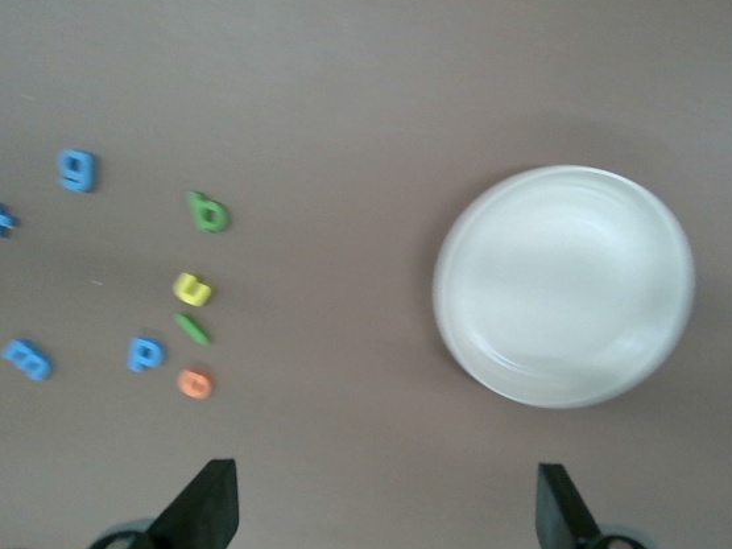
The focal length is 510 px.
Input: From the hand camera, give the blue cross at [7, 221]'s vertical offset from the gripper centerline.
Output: 8.6 cm up
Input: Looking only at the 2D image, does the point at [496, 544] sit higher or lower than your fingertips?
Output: lower
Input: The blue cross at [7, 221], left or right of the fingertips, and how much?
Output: 34.0 cm left
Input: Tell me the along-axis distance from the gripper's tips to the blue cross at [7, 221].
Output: about 27.8 cm
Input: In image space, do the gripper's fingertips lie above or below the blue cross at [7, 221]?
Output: below
